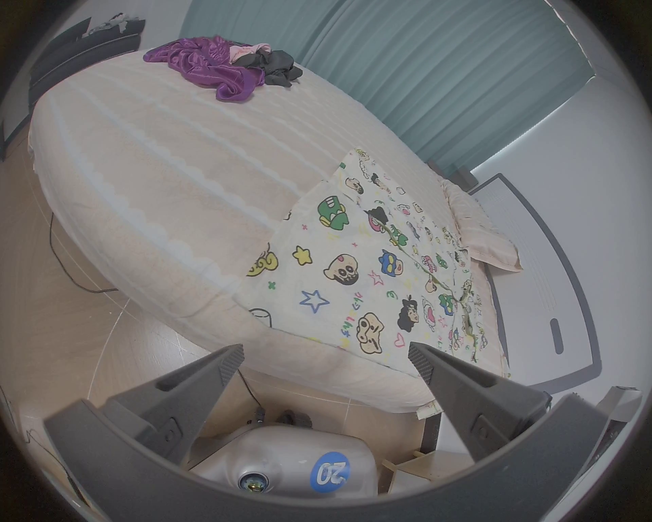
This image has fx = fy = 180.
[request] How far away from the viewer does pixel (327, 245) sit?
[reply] 20.7 centimeters
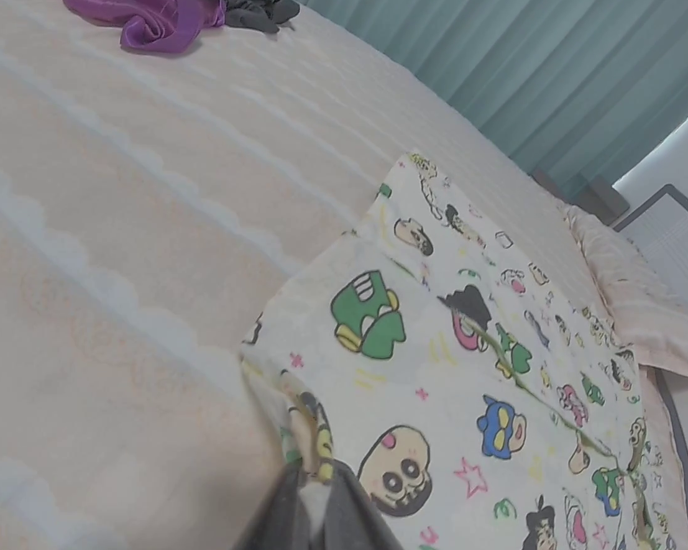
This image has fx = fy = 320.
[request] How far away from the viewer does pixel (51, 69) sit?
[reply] 16.1 centimeters
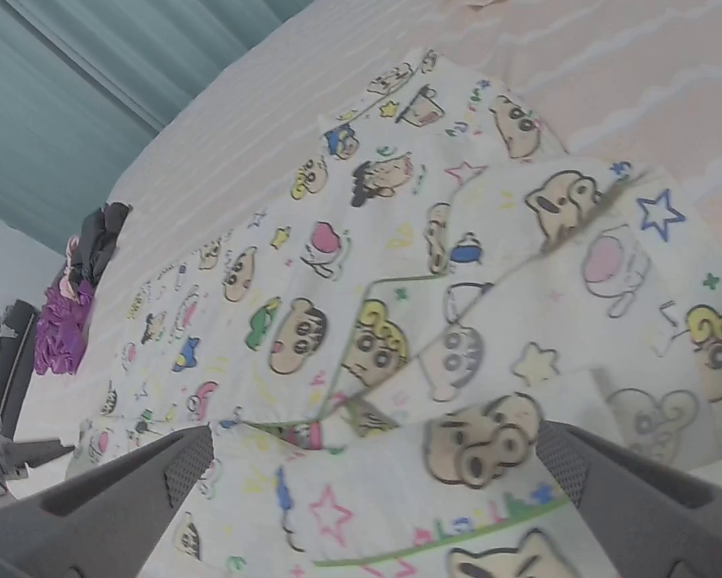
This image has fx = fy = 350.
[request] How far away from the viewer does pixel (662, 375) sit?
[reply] 11.5 centimeters
